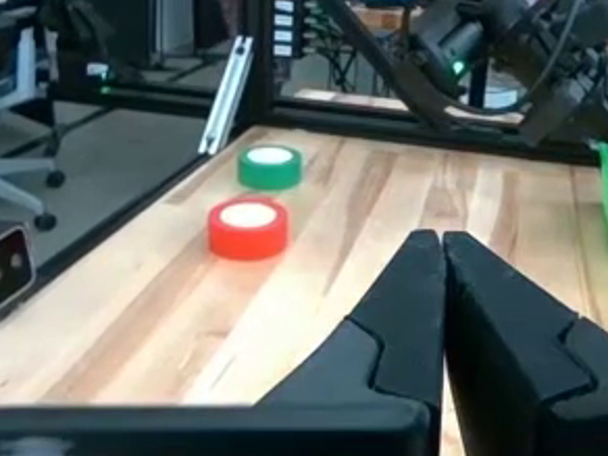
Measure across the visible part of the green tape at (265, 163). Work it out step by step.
Actual span ≈ 5.8 cm
Opposite edges: (238, 168), (300, 168)
Span in the image = 300 − 238 = 62 px
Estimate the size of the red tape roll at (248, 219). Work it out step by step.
Actual span ≈ 5.9 cm
Opposite edges: (209, 229), (288, 229)
Span in the image = 288 − 209 = 79 px
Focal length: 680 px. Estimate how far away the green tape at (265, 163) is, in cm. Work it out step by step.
Distance = focal length × actual span ÷ span in the image = 680 × 5.8 ÷ 62 = 63.6 cm
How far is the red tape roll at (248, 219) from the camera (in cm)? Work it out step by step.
Distance = focal length × actual span ÷ span in the image = 680 × 5.9 ÷ 79 = 50.8 cm
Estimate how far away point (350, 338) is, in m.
0.07
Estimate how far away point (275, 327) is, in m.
0.43
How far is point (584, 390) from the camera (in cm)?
6.2
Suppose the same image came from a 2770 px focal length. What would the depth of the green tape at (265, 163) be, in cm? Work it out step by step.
Distance = focal length × actual span ÷ span in the image = 2770 × 5.8 ÷ 62 = 259.1 cm
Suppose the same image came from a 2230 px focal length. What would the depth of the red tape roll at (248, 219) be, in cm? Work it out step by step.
Distance = focal length × actual span ÷ span in the image = 2230 × 5.9 ÷ 79 = 166.5 cm
